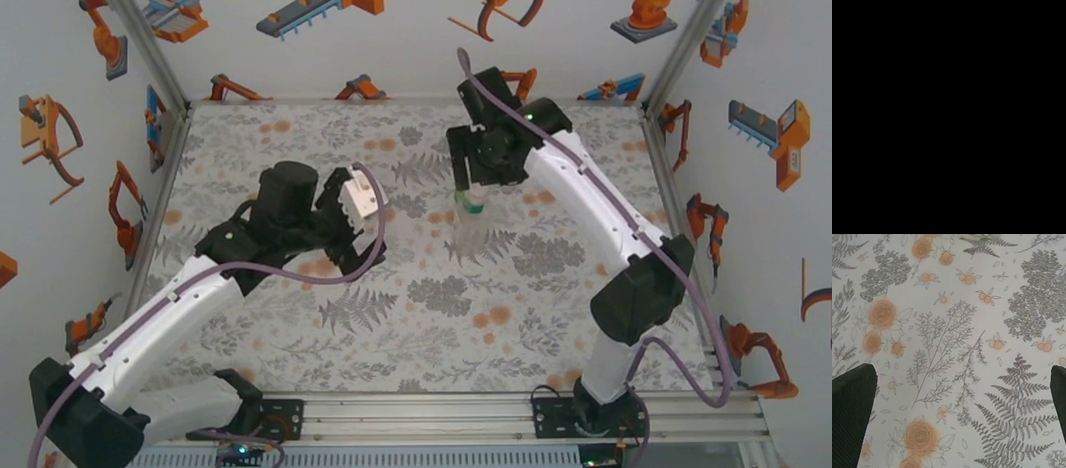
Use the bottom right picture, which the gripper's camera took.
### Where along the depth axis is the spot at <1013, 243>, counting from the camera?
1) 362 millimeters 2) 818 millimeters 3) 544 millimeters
1

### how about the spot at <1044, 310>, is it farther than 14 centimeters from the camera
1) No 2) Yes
2

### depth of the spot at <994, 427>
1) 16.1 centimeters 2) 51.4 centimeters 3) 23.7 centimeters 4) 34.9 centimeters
4

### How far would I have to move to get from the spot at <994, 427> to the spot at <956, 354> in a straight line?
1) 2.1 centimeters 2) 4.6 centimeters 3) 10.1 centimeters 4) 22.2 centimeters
3

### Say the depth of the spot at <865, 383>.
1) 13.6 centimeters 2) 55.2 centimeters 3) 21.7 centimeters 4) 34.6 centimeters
1

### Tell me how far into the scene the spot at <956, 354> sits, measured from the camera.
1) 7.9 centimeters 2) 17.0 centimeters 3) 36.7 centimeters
3

